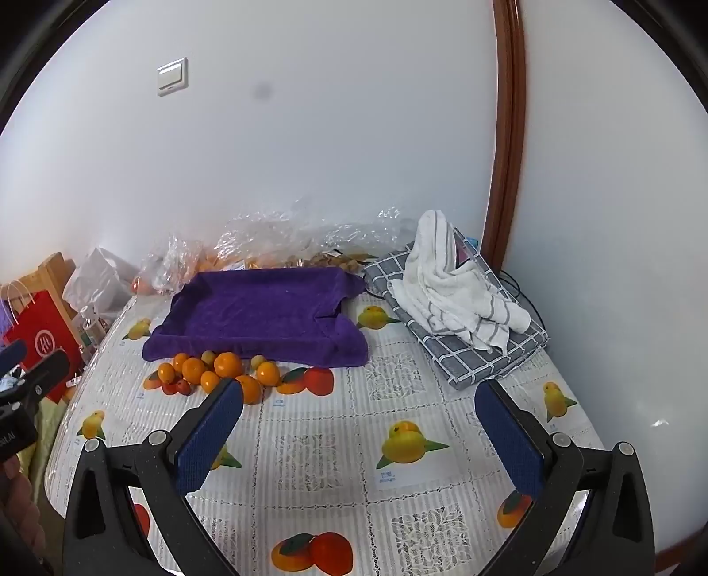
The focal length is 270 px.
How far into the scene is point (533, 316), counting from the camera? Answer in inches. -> 20 in
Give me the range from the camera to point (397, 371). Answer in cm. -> 38 cm
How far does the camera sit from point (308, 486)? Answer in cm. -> 25 cm
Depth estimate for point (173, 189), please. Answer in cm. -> 53 cm
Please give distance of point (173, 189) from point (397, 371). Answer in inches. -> 26 in
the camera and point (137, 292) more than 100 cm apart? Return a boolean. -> False
